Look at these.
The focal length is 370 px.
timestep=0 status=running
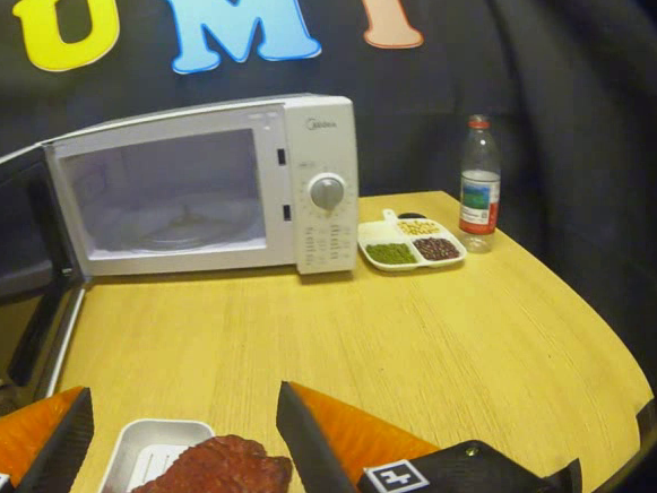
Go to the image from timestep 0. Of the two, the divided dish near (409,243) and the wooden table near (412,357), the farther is the divided dish.
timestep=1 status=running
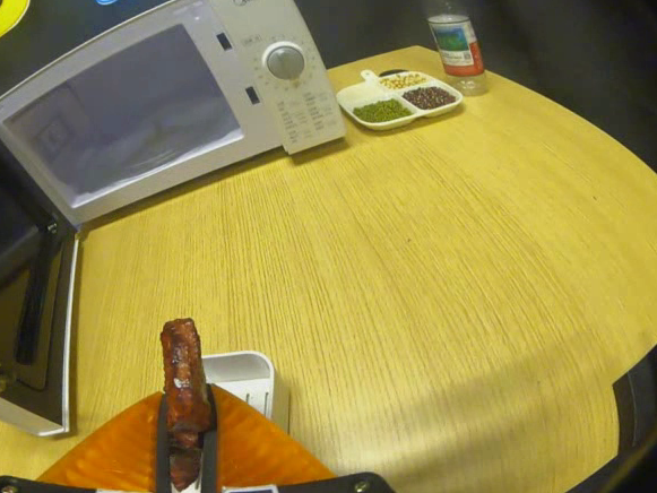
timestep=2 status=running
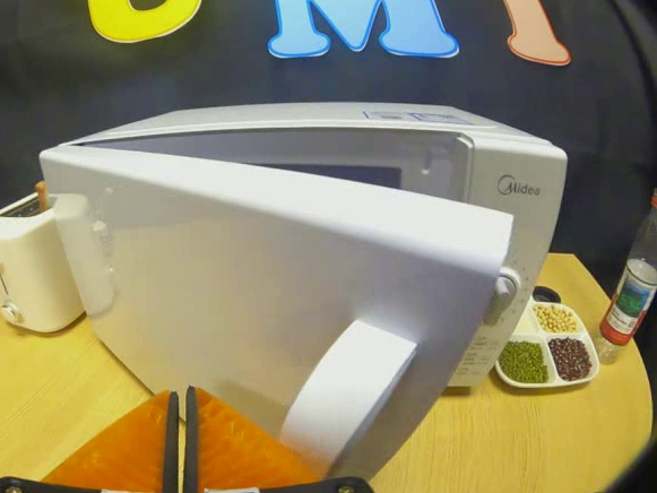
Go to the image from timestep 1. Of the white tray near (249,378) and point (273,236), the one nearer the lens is the white tray near (249,378).
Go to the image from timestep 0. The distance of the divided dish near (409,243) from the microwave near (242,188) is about 25.1 cm.
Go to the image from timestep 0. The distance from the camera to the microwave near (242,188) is 42.2 cm.
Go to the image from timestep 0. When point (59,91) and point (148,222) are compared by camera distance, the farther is point (59,91).
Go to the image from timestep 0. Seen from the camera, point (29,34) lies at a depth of 55.4 cm.
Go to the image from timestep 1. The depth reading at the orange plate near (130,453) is 7.9 cm.
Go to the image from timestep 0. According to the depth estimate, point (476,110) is 80.8 cm from the camera.
